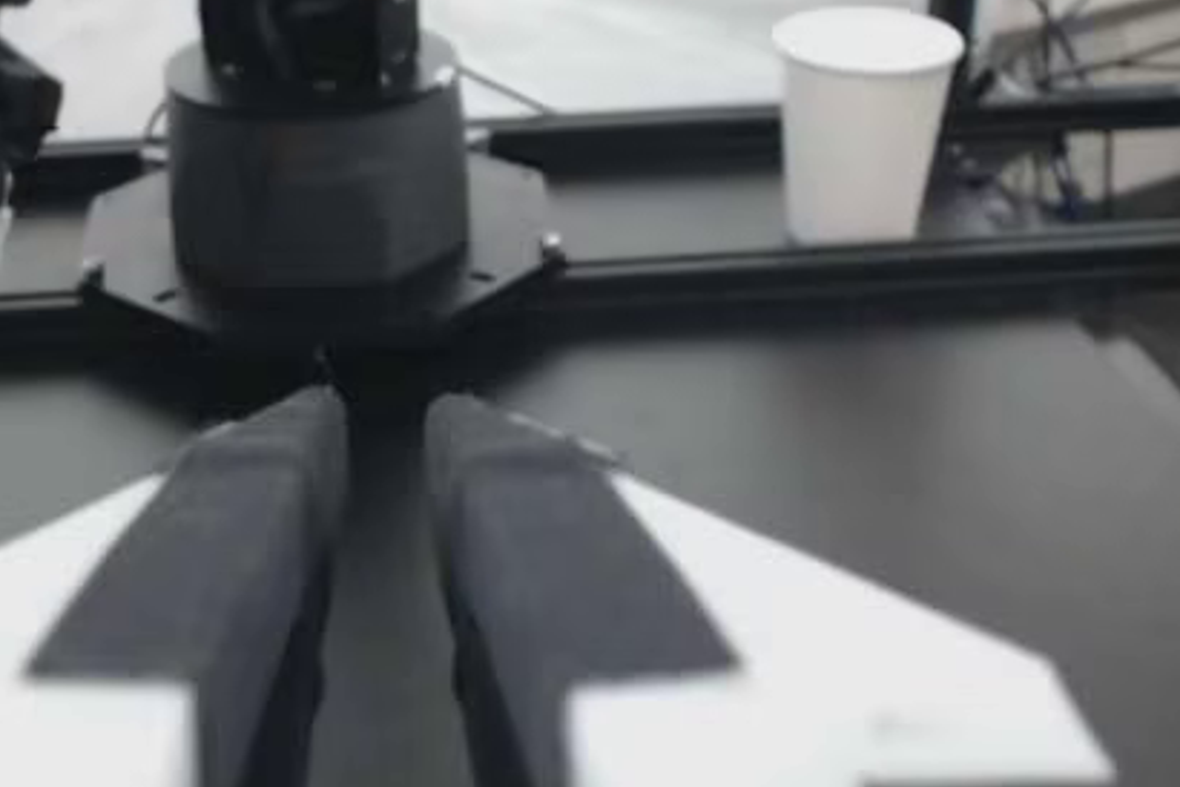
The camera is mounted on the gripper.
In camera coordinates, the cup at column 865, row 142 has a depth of 73.5 centimeters.
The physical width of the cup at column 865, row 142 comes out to 6.2 centimeters.
